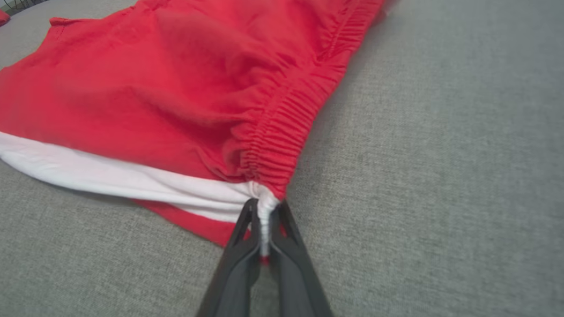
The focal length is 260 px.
**So how far away from us is the spot at 25,240 in this picture?**
4.8 inches

**Estimate the distance between the camera and the spot at 364,153.**
4.9 inches

**Tell me the distance from the viewpoint to the spot at 239,21.**
6.7 inches

